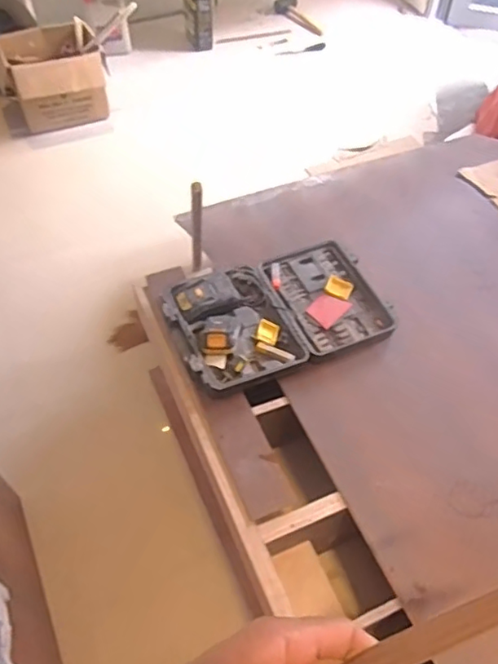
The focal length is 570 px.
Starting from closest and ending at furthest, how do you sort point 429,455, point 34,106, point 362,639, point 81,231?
point 362,639, point 429,455, point 81,231, point 34,106

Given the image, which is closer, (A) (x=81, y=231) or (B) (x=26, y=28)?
(A) (x=81, y=231)

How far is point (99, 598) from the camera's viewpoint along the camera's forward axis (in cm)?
159.1

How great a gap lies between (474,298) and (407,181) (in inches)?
19.34

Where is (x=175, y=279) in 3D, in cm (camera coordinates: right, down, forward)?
(-18.9, -13.5, 151.5)

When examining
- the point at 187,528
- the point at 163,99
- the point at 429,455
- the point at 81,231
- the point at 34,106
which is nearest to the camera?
the point at 429,455

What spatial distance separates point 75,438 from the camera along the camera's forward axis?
1.743 metres

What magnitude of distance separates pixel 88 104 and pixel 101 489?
1570 mm

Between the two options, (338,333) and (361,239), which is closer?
(338,333)

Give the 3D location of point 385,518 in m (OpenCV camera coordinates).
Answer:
(0.288, 0.394, 1.170)

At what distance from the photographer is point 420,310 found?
1.723 meters

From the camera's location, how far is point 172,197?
2110 millimetres

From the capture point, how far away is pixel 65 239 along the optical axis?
2.130 metres

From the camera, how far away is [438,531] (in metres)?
1.158

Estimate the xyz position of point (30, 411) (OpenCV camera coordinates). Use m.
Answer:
(-0.670, 0.247, 1.782)

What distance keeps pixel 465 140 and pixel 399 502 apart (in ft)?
5.106

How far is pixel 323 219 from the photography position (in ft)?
5.961

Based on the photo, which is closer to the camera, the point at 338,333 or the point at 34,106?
the point at 338,333

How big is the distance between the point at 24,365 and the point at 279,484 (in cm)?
101.4

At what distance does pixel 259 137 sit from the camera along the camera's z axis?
2.773 meters

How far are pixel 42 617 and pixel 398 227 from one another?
4.751 feet

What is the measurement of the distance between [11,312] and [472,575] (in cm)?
159.7

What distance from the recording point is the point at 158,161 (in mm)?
2296
